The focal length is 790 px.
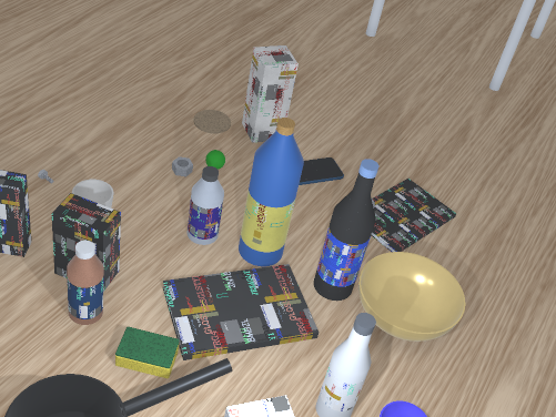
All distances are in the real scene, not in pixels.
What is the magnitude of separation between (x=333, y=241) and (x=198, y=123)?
562 mm

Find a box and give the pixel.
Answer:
[269, 90]

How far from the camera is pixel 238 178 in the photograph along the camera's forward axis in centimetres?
169.0

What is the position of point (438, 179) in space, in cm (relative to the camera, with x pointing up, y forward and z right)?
(6.7, 179.7, 36.7)

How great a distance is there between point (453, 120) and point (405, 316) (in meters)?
0.70

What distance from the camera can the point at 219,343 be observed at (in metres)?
1.34

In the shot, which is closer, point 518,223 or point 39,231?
point 39,231

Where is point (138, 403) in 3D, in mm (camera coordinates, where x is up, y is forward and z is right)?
(-282, 1135, -203)

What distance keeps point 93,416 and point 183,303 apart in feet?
0.86

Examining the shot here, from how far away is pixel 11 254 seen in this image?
56.28 inches

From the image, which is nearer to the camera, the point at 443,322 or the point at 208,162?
the point at 443,322

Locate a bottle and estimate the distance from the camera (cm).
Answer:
(346, 373), 118.2 cm

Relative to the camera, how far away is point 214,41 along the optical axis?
6.835ft

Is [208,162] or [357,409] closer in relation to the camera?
[357,409]

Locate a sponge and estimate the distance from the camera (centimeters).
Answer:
(147, 352), 127.9 centimeters

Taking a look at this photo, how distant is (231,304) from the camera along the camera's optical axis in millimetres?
1405

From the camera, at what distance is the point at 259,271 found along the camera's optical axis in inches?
58.07

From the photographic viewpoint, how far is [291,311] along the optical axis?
55.72 inches

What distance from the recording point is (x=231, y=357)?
1340 mm

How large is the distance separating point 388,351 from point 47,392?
0.59 m
